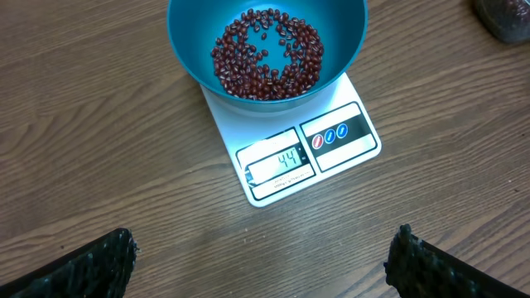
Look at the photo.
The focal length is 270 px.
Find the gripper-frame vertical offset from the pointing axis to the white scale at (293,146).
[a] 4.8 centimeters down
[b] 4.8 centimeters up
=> [a] 4.8 centimeters down
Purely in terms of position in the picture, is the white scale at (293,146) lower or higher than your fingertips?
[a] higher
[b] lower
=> [a] higher
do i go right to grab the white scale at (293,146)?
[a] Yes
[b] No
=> [a] Yes
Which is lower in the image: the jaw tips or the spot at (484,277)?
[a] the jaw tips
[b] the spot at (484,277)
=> [b] the spot at (484,277)
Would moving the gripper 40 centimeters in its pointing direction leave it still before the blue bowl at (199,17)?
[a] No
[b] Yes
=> [a] No
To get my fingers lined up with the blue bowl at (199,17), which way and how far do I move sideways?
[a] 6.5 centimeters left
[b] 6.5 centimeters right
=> [a] 6.5 centimeters left
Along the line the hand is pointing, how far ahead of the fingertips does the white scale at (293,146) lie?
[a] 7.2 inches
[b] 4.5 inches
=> [a] 7.2 inches
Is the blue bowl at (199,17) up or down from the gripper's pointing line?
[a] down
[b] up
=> [b] up
